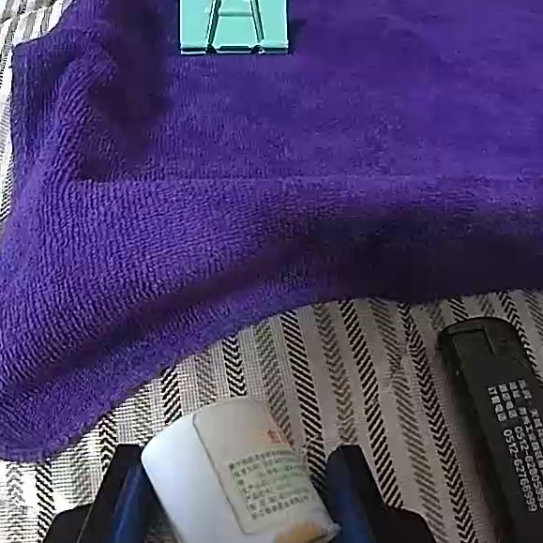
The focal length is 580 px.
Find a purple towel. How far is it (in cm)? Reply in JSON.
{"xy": [452, 131], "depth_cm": 18.4}
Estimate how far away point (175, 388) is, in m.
0.137
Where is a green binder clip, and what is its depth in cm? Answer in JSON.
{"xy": [218, 17], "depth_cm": 19.7}
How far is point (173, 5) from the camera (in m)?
0.217
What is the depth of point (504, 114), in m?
0.192
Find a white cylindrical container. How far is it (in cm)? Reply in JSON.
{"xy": [238, 495], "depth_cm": 9.7}
